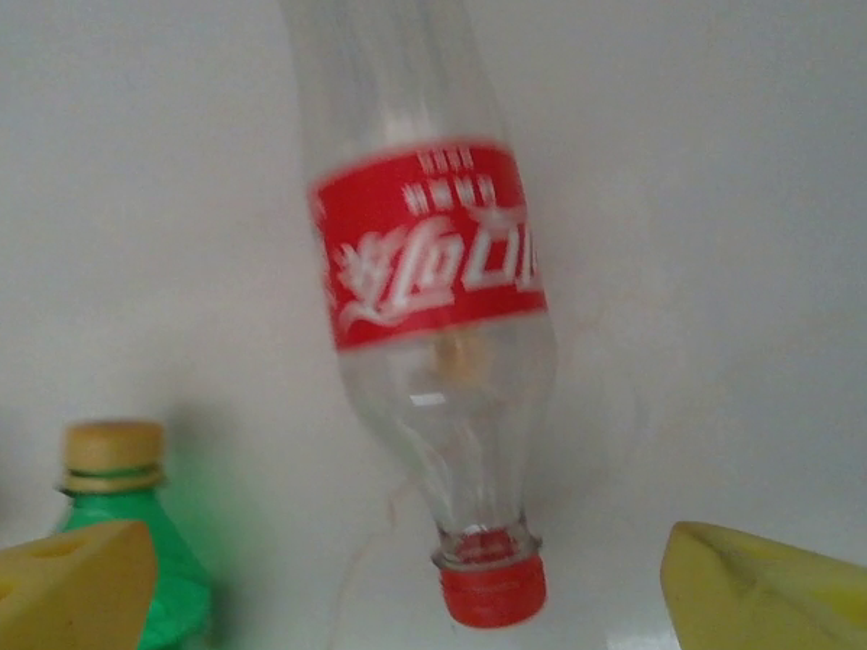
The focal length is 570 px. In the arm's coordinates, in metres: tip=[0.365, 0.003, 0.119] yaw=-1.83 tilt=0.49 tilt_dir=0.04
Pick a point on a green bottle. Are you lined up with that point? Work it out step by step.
Green bottle: pixel (180, 591)
Going straight down, the gripper lands at: (442, 471)
Error right in the picture ~ -0.084 m
Error up in the picture ~ -0.045 m
Picture right, in the arm's axes = (cos(yaw), sin(yaw)) = (cos(-1.83), sin(-1.83)) = (-0.256, -0.967)
Picture up, in the arm's axes = (-sin(yaw), cos(yaw)) = (0.967, -0.256)
Move = error right * picture right + error up * picture up = -0.084 * (-0.256, -0.967) + (-0.045) * (0.967, -0.256) = (-0.022, 0.093) m
Target = tip + move = (0.365, 0.003) + (-0.022, 0.093) = (0.343, 0.096) m
Distance to move = sqrt((-0.022)**2 + 0.093**2) = 0.096 m
Lined up (within 0.02 m)? 0.096 >= 0.02, so no
